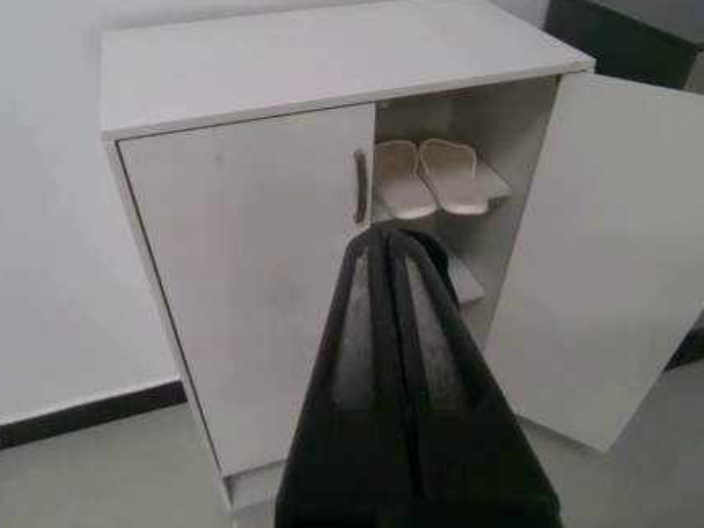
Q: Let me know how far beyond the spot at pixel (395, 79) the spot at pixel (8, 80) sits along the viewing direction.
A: 0.120 m
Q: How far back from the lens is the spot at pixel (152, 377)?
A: 1.057 m
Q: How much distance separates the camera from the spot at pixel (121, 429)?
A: 1.078 m
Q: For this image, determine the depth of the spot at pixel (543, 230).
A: 0.717 m
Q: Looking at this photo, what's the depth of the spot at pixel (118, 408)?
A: 1.068 m
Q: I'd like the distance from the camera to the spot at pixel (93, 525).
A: 0.941 m
